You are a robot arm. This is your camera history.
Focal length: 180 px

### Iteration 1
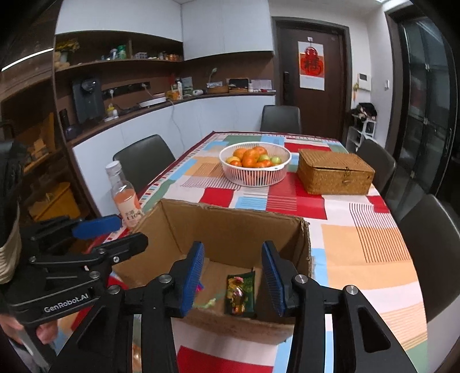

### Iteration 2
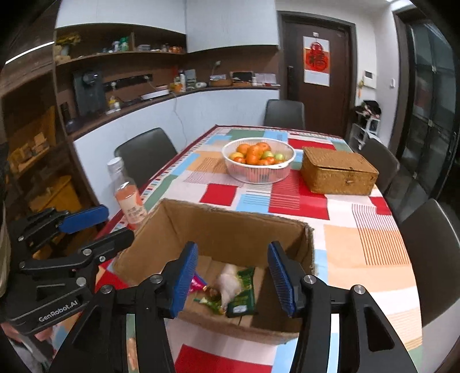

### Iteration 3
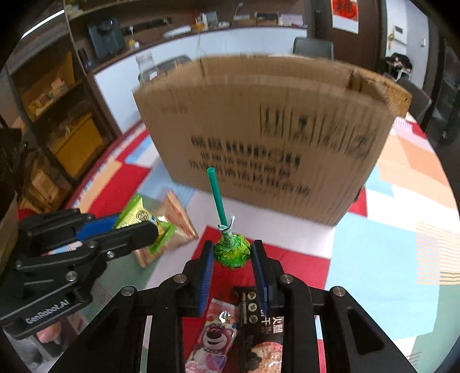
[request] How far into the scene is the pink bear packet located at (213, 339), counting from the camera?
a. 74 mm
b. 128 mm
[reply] b.
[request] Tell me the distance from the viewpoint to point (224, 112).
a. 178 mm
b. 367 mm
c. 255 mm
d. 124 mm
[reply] d.
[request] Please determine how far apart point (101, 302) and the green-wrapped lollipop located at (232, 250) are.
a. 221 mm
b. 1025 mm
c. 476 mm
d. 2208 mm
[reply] a.
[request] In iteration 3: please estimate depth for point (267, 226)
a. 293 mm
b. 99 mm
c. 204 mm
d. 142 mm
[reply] c.
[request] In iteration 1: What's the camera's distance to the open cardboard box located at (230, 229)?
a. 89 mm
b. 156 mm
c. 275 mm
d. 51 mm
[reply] c.
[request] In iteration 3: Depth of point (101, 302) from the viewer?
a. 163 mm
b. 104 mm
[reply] a.
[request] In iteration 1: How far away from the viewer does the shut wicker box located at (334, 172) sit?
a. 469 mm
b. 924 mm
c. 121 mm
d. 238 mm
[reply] a.
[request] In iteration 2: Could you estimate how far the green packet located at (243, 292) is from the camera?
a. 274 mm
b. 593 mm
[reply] a.
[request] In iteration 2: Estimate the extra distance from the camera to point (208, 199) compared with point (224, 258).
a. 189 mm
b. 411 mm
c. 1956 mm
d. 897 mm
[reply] a.
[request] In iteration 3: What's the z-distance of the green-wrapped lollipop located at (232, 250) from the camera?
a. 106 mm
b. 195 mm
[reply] a.
